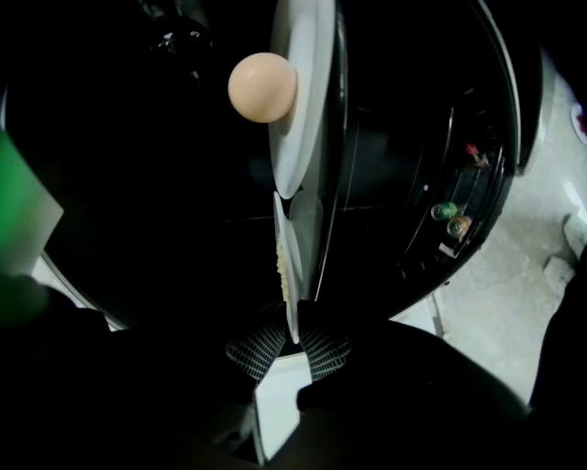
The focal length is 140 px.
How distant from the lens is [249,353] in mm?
62

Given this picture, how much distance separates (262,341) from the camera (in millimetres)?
77

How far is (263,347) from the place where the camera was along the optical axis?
0.078 meters
